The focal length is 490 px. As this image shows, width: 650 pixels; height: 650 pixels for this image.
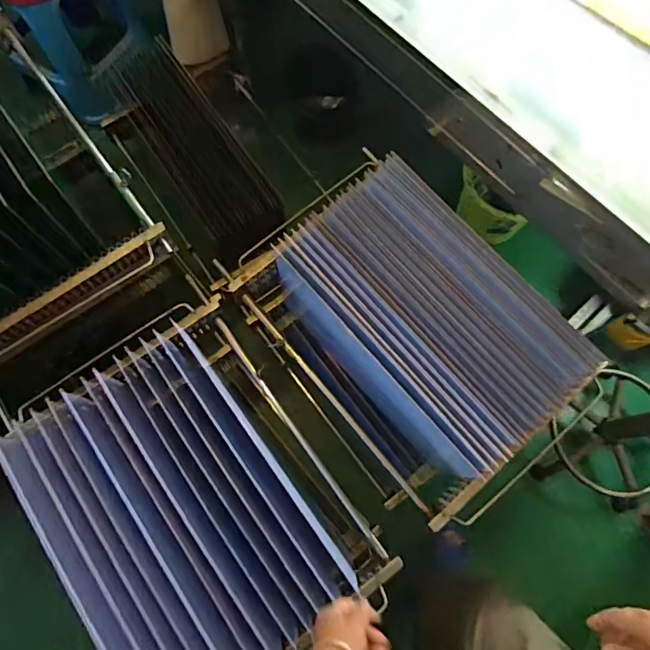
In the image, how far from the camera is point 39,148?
3.566 ft

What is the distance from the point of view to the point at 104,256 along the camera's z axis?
0.749 meters

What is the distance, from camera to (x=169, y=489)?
0.680 metres

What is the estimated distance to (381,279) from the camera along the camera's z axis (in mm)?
790

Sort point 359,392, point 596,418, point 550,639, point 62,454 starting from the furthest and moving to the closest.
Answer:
point 596,418
point 359,392
point 62,454
point 550,639

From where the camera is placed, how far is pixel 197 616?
636 mm

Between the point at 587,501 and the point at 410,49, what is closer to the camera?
the point at 410,49

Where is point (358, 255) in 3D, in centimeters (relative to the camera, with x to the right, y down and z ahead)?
(5.6, -11.5, 80.4)

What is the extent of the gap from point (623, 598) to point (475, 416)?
2.862 ft

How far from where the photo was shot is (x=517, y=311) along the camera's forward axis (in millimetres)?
773

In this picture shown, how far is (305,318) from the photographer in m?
1.039

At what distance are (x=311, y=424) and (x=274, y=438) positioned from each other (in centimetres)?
24.1

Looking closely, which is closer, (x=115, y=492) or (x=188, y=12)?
(x=115, y=492)

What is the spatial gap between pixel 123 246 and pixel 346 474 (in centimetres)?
67.7

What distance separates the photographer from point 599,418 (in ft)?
4.085

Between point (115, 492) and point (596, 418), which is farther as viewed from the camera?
point (596, 418)

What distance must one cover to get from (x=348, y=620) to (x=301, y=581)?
9.6 cm

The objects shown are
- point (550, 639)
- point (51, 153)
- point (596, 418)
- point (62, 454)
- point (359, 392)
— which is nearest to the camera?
point (550, 639)

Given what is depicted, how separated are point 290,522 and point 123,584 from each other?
0.758 feet

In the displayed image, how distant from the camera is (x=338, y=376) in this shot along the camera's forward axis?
3.384ft

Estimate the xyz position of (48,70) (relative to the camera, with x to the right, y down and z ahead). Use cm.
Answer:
(-75.4, -69.5, 132.4)

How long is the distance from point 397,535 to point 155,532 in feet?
1.926

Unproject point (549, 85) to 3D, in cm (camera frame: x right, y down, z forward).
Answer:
(36.8, -39.3, 79.7)
